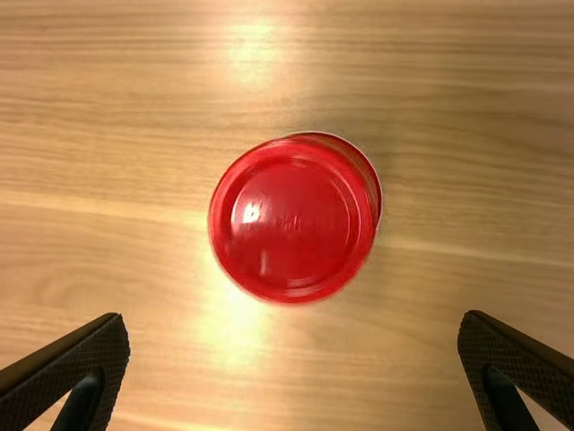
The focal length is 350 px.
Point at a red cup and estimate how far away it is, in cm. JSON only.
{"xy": [296, 210], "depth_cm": 12.8}
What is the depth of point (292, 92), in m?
0.231
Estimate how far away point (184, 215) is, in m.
0.250
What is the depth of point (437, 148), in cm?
22.5
